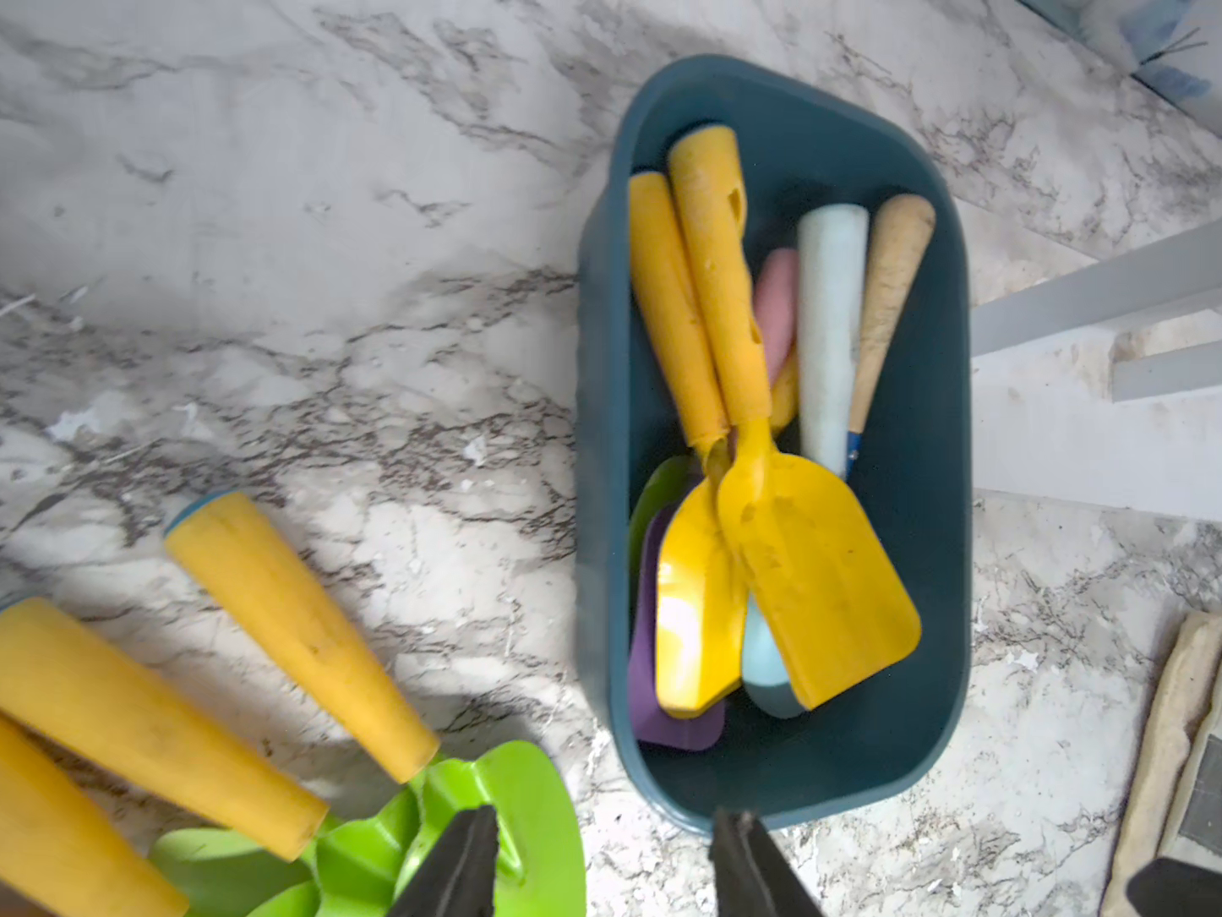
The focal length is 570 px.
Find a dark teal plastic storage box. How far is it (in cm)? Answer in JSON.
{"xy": [823, 153], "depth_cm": 22.6}
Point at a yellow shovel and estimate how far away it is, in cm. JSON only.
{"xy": [840, 610], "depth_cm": 20.9}
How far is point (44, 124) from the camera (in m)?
0.170
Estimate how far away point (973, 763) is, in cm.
33.8
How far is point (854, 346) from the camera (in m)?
0.228
